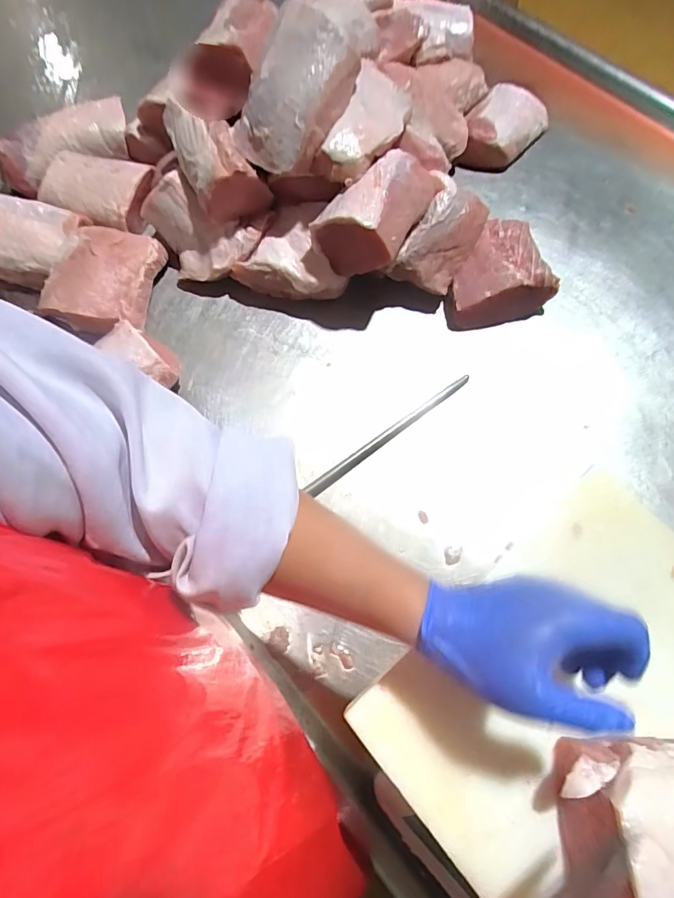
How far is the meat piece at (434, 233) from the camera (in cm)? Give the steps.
Edges: (471, 192), (414, 286)
Real span ≈ 15.8 cm
Span in pixels = √((471 - 414)² + (286 - 192)²) = 110 px
Focal length ≈ 470 px
Distance = focal length · real span / span in pixels = 470 · 15.8 / 110 = 67.5 cm
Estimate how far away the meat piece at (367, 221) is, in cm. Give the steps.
Edges: (429, 172), (332, 269)
Real span ≈ 18.5 cm
Span in pixels = √((429 - 332)² + (269 - 172)²) = 137 px
Distance = focal length · real span / span in pixels = 470 · 18.5 / 137 = 63.5 cm
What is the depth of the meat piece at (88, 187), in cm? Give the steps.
Edges: (43, 177), (143, 200)
Real span ≈ 15.8 cm
Span in pixels = √((143 - 43)² + (200 - 177)²) = 103 px
Distance = focal length · real span / span in pixels = 470 · 15.8 / 103 = 72.1 cm
